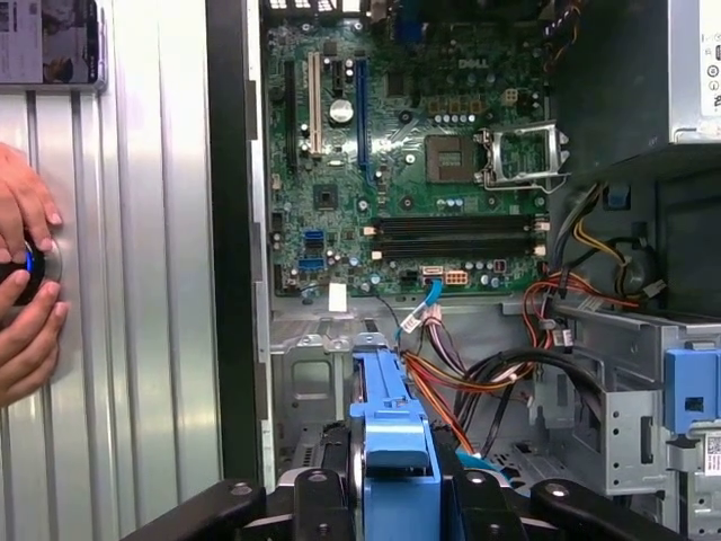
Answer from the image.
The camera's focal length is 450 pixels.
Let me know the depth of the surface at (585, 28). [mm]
Approximately 338mm
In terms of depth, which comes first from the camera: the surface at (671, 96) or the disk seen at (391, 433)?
The disk seen at (391, 433)
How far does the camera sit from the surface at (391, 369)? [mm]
Approximately 195mm
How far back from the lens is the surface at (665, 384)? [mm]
Approximately 254mm
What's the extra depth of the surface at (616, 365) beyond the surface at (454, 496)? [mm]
Approximately 192mm
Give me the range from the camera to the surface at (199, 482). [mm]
Approximately 412mm
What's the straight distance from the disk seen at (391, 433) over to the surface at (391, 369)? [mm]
Approximately 70mm
